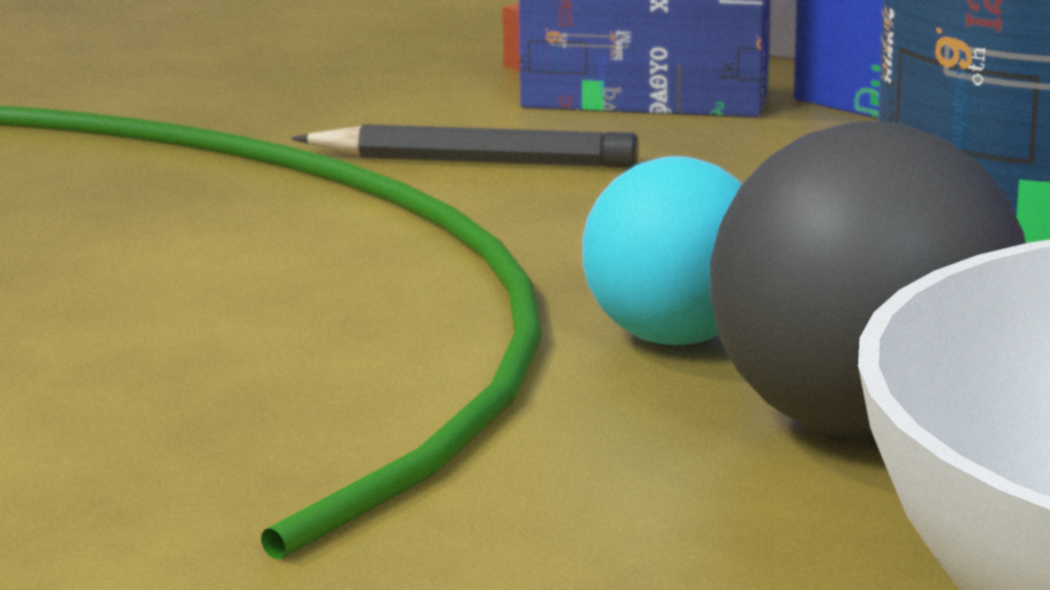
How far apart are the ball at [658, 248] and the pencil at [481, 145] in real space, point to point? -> 0.152 meters
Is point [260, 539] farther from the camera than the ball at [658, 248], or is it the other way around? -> the ball at [658, 248]
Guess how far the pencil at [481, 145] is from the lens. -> 0.604 meters
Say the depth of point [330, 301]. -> 0.511 meters
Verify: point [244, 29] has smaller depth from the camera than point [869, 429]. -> nope
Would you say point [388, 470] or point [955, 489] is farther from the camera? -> point [388, 470]
